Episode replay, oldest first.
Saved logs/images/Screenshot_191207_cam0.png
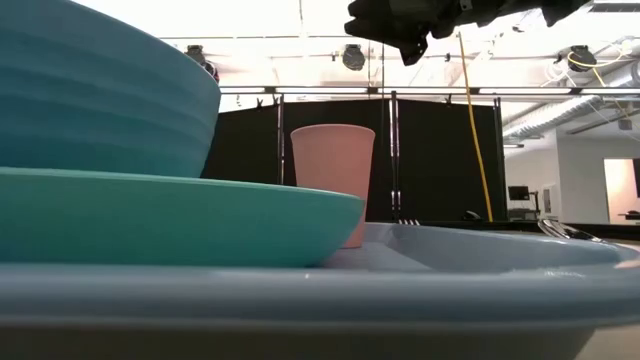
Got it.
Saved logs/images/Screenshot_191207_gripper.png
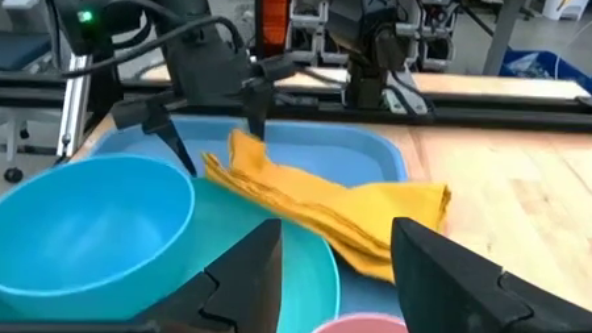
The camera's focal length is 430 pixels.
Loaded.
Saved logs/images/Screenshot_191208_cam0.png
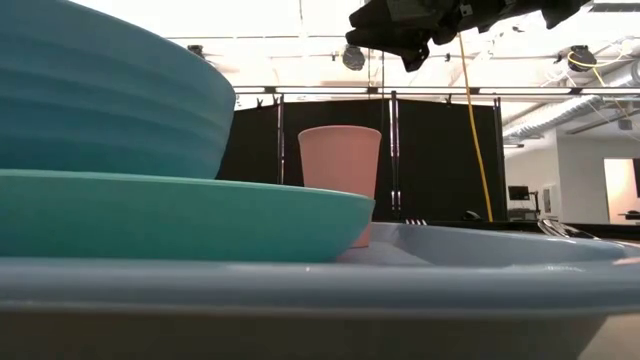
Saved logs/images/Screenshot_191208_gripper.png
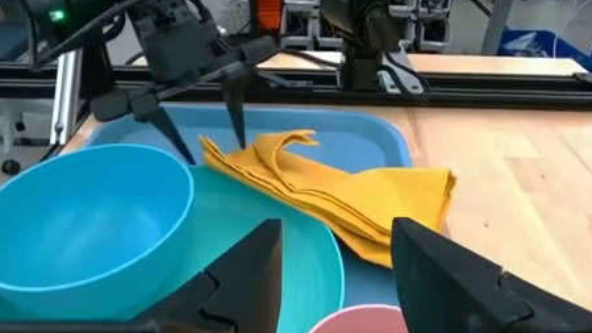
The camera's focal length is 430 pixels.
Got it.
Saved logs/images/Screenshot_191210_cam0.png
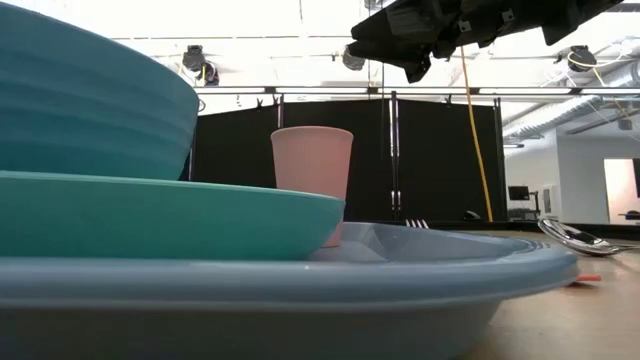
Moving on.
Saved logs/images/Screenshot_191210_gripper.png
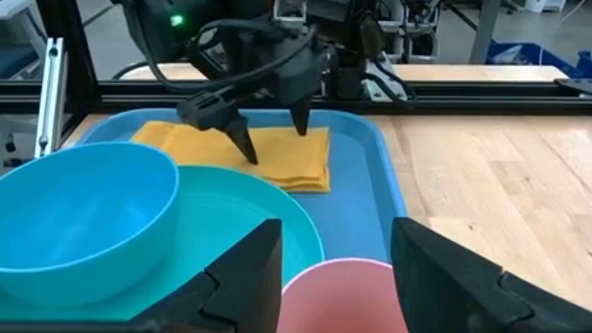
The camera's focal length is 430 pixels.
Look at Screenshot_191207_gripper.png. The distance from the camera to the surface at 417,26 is 204cm.
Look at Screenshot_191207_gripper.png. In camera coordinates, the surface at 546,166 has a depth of 52cm.
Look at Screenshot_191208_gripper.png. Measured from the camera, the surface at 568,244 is 38cm away.
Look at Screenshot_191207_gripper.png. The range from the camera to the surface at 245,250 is 8cm.
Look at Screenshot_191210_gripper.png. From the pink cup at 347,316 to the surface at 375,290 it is 2cm.
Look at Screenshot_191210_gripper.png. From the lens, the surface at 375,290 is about 22cm away.
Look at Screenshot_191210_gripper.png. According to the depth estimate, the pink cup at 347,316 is 23cm from the camera.
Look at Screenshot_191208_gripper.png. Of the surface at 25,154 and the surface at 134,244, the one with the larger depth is the surface at 25,154.
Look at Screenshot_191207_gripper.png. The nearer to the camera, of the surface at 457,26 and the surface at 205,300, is the surface at 205,300.
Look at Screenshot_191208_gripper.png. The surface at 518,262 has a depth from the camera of 37cm.
